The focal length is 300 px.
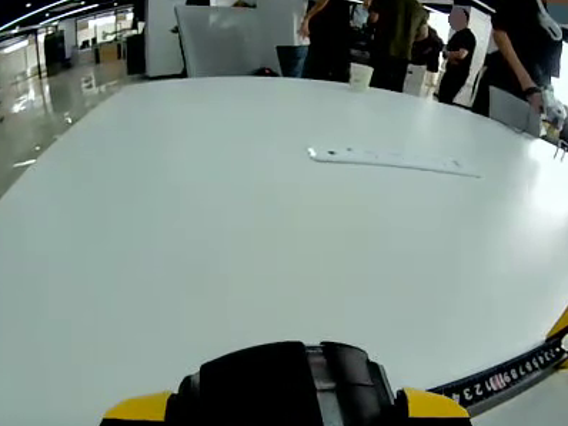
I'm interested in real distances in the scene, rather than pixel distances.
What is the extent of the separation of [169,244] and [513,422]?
0.320 metres

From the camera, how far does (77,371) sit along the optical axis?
0.148 metres

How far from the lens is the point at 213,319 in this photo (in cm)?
19.7

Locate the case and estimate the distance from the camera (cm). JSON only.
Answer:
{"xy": [284, 409], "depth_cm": 6.7}

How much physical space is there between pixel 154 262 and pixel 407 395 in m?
0.217

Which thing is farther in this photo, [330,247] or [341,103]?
[341,103]

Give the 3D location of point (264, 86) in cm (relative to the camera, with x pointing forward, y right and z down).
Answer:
(81.6, -5.7, -36.9)

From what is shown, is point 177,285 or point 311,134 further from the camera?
point 311,134

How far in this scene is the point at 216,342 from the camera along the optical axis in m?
0.182

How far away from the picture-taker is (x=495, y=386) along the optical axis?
143 millimetres

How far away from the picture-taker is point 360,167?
0.411 m

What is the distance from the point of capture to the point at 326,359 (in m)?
0.082

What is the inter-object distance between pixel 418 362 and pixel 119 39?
19.152ft

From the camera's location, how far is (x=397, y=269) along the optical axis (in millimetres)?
249

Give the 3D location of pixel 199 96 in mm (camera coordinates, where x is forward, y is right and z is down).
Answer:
(699, -212, -299)

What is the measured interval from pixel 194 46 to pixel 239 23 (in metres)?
0.251

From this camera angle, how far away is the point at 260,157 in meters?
0.407

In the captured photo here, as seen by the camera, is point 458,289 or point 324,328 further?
point 458,289
